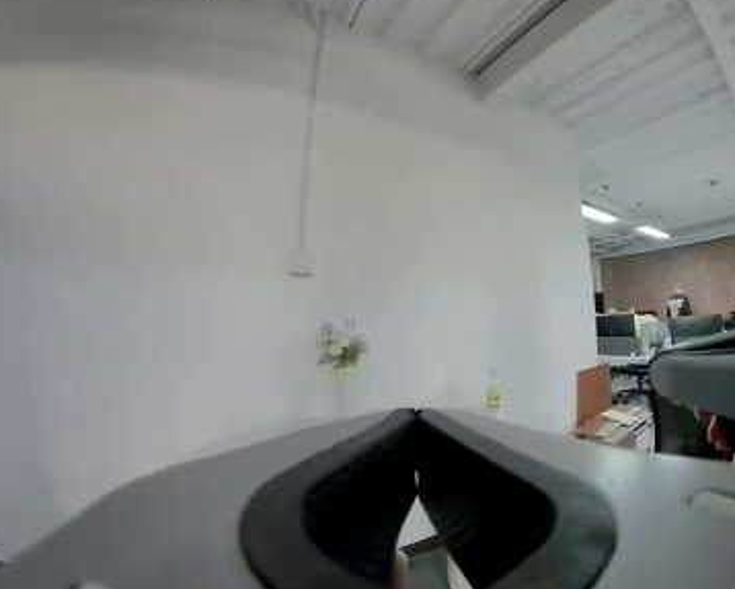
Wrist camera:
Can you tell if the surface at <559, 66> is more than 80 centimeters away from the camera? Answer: Yes.
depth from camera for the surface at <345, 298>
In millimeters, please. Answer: Roughly 1165 millimeters.
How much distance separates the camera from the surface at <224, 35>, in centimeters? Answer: Roughly 104.1 centimeters.
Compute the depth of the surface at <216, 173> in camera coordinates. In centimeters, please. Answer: Roughly 102.6 centimeters.
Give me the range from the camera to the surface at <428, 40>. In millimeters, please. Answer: Roughly 1329 millimeters.
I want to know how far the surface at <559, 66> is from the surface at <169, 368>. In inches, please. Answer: Roughly 94.4 inches.
